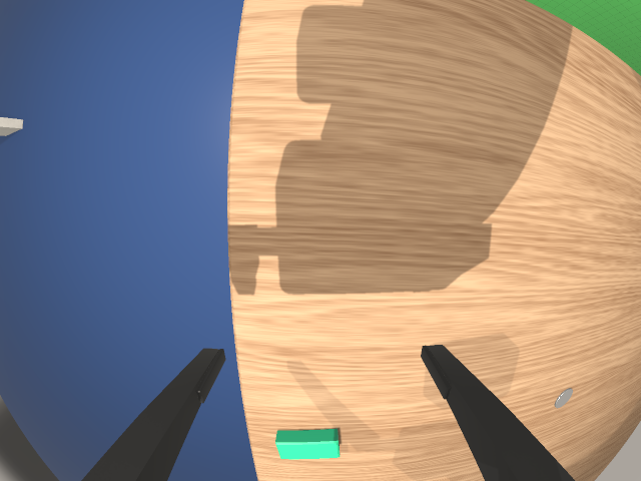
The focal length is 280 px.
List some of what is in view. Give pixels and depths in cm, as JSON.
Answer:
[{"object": "block", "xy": [307, 444], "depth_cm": 15.8}, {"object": "coin", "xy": [563, 398], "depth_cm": 17.1}]

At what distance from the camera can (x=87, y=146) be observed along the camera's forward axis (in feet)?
3.252

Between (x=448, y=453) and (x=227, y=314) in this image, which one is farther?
(x=227, y=314)

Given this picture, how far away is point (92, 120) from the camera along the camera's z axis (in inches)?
38.02

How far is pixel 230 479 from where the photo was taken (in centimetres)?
142.1

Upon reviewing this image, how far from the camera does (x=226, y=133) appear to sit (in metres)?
0.993

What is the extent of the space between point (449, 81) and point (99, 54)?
165.8cm

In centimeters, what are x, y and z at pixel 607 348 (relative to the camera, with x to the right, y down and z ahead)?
(29.2, 11.0, 16.3)

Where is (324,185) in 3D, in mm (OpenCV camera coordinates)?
(2, -27, 139)

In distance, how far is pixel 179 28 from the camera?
88.9 centimetres

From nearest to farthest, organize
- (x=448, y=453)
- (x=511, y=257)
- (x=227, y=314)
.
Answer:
(x=511, y=257) → (x=448, y=453) → (x=227, y=314)

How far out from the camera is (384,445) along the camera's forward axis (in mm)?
176

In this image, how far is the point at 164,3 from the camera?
0.853 m

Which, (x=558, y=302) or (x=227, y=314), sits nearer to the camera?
(x=558, y=302)

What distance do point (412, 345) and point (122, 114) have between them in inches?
55.12

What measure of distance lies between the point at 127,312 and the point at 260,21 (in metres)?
1.475

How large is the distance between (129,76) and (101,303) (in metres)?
1.140

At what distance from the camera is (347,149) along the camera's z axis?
0.135m
